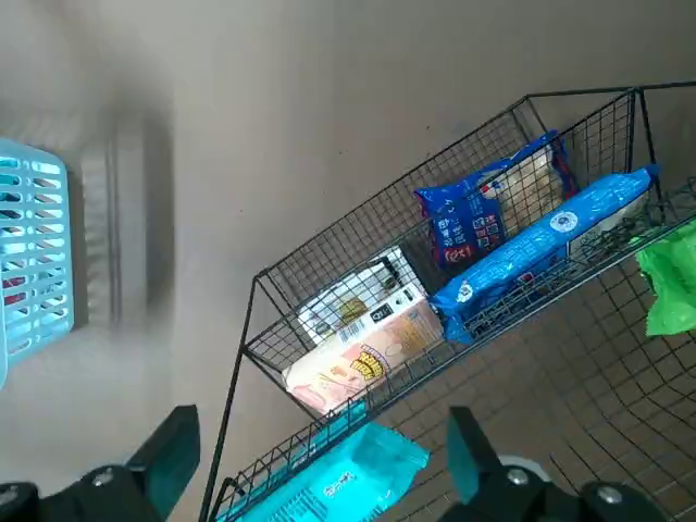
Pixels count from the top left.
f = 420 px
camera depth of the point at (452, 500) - 616 mm.
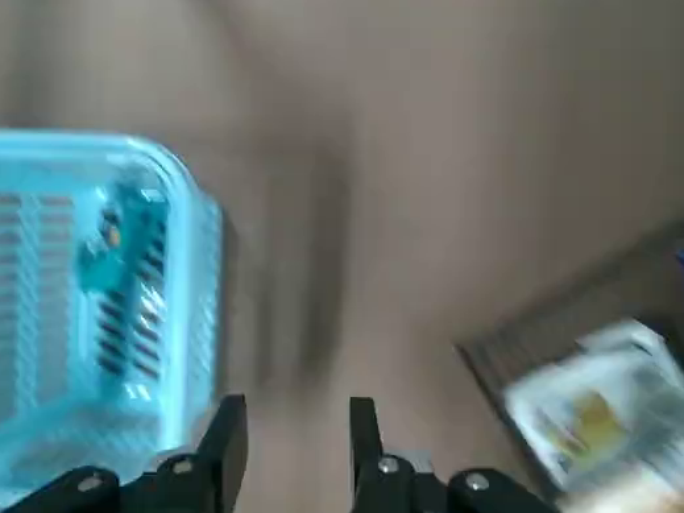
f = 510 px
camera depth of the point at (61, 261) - 594 mm.
